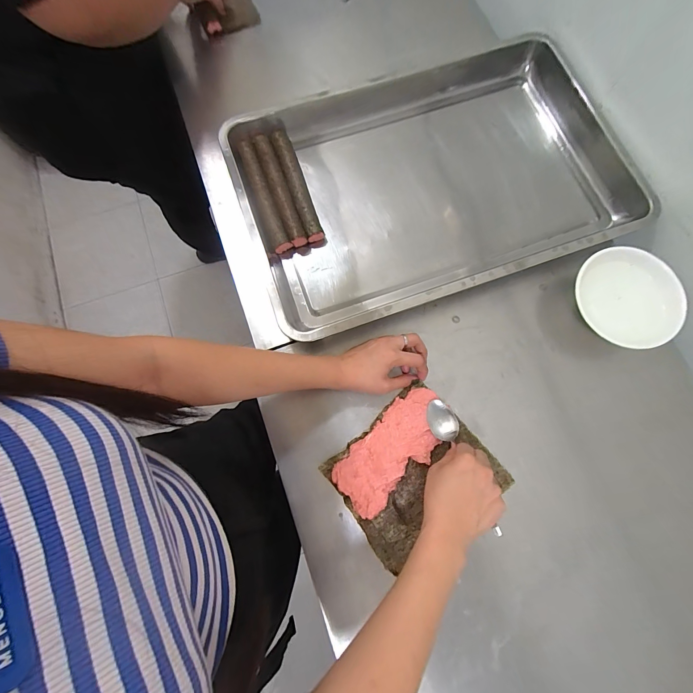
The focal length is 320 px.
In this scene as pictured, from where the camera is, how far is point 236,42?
25.09 inches

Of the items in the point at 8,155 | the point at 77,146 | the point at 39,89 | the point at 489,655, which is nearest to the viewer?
the point at 489,655

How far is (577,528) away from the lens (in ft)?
1.407

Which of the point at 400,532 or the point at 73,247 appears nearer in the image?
the point at 400,532

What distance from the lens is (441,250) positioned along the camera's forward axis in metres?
0.516

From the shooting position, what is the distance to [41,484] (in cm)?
14.7

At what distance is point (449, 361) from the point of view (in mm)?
478

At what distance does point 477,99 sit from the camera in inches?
22.32

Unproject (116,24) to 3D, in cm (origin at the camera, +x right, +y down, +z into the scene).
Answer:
(-30.9, -43.4, 43.7)

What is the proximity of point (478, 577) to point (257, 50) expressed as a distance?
3.244 ft

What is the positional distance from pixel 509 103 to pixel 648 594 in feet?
2.512

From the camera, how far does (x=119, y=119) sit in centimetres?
57.2

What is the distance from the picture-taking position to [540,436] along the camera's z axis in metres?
0.463

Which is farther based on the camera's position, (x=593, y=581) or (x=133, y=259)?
(x=133, y=259)

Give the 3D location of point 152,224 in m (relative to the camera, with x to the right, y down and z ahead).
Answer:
(-0.841, -0.530, 1.408)

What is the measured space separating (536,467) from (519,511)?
64mm

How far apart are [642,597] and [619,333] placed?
0.336m

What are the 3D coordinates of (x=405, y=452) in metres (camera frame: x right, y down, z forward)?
(0.080, 0.144, 0.440)

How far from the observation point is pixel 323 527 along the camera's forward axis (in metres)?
0.428

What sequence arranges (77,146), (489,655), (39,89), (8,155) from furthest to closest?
(8,155), (77,146), (39,89), (489,655)

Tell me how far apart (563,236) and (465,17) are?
38.9cm

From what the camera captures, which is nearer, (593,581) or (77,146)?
(593,581)

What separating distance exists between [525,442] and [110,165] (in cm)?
93.4
